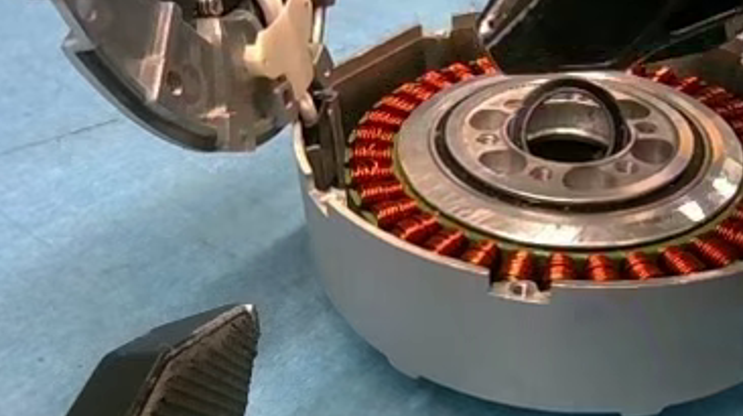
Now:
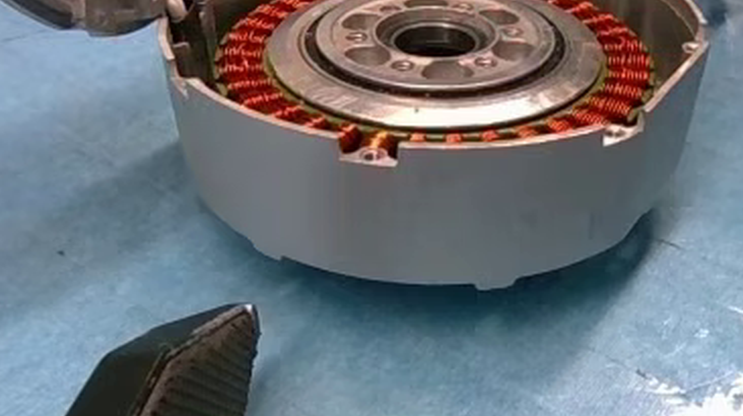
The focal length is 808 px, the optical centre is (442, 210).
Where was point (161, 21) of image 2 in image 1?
[294, 127]
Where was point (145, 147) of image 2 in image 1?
[267, 235]
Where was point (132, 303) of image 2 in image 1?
[265, 415]
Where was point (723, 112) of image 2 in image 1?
out of view
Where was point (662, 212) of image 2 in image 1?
out of view
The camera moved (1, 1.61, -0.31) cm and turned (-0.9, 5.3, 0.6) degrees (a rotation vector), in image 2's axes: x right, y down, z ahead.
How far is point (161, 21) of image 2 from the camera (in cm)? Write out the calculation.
Same point in image 1: (294, 127)
Lens distortion: small
Without the rotation = (294, 127) rotated by (0.9, -5.3, -0.6) degrees = (214, 114)
Shift in y = 114 - 21 = 93 px
Pixels from centre = 114 - 210 = -96 px
Depth = (focal length · move down - pixels from centre · move ahead) / shift = (808 · 1.61 - (-96) · (-0.31)) / 93 = (1300.88 - 29.76) / 93 = 1271.12 / 93 = 13.7 cm
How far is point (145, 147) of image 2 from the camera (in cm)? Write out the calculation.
Same point in image 1: (267, 235)
Lens distortion: small
Without the rotation = (267, 235) rotated by (0.9, -5.3, -0.6) degrees = (187, 225)
Shift in y = 225 - 147 = 78 px
Pixels from centre = 225 - 210 = 15 px
Depth = (focal length · move down - pixels from centre · move ahead) / shift = (808 · 1.61 - 15 · (-0.31)) / 78 = (1300.88 - (-4.65)) / 78 = 1305.53 / 78 = 16.7 cm
